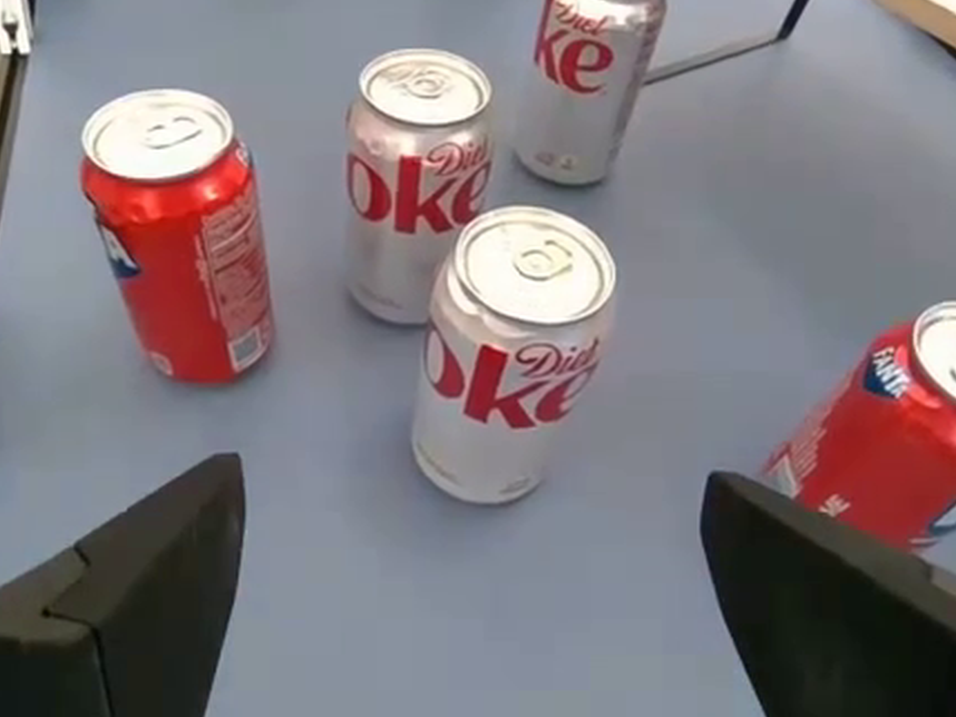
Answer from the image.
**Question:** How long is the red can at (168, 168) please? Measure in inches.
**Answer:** 4.9

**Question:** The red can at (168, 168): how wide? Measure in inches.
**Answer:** 2.4

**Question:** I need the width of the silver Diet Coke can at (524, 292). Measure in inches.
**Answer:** 2.3

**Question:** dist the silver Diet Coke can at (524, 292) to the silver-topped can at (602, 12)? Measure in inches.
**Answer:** 8.5

